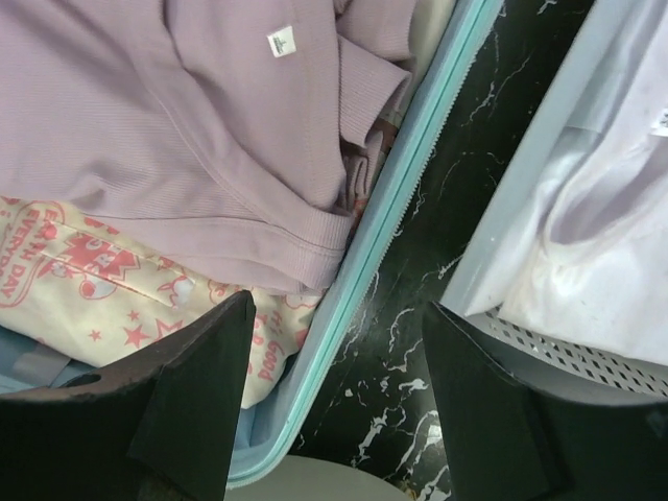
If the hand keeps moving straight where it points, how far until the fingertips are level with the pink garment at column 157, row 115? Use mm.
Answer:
about 124 millimetres
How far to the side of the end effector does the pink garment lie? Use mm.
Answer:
99 millimetres to the left
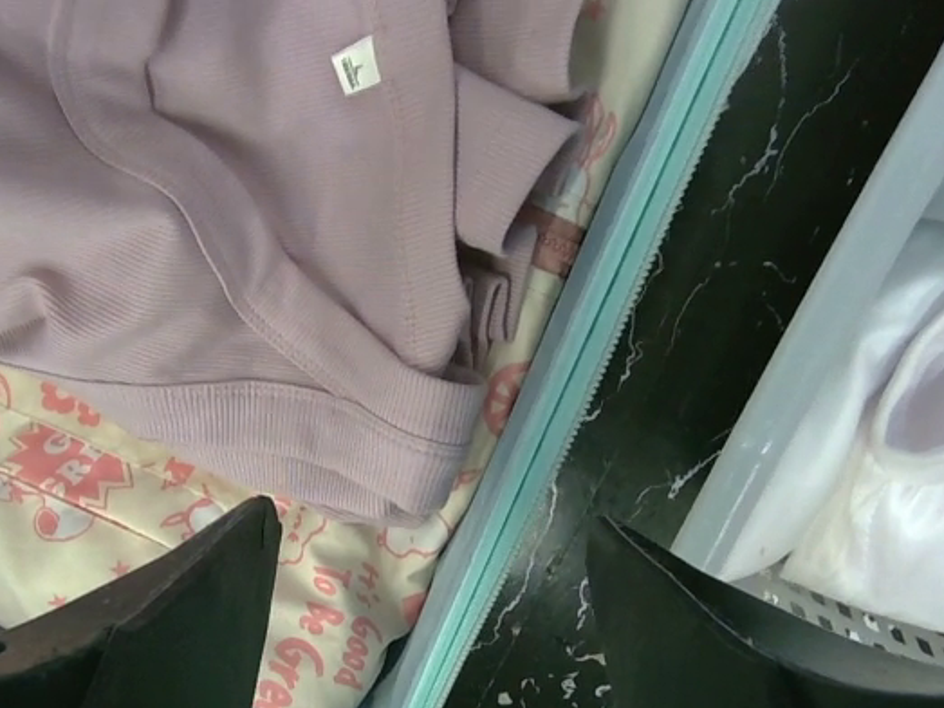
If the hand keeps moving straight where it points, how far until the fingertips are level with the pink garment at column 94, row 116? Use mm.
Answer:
about 110 millimetres
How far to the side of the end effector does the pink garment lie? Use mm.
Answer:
91 millimetres to the left
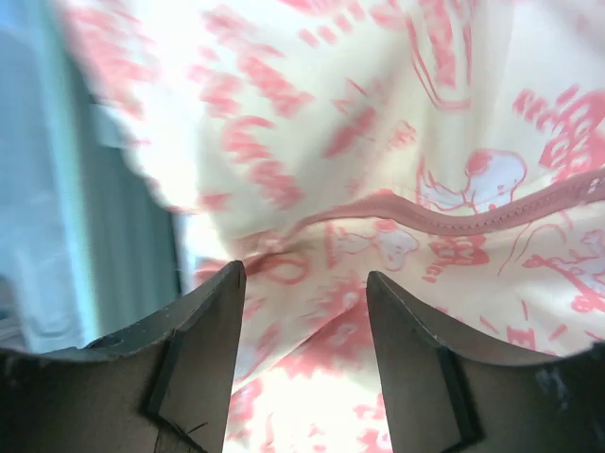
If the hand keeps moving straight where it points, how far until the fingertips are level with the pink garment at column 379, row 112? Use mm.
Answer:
about 53 millimetres
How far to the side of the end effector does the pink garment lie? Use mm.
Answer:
32 millimetres to the right
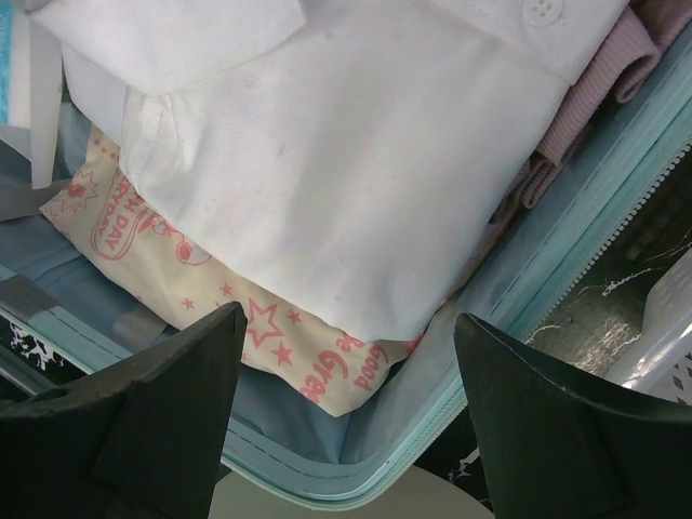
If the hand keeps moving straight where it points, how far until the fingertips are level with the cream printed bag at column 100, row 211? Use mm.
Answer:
about 114 millimetres
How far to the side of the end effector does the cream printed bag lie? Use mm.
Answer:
155 millimetres to the left
